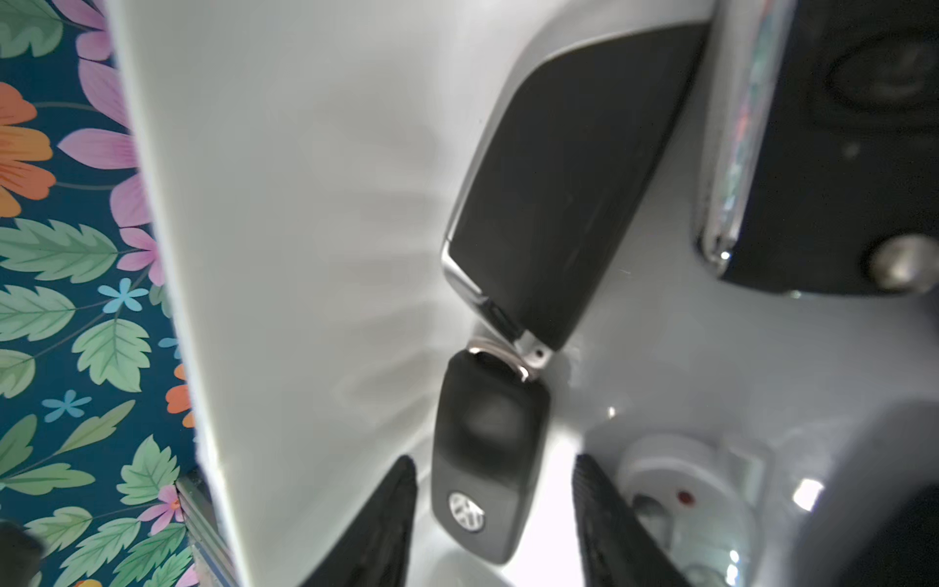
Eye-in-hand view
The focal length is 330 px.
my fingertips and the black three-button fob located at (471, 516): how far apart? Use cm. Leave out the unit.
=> 1.4
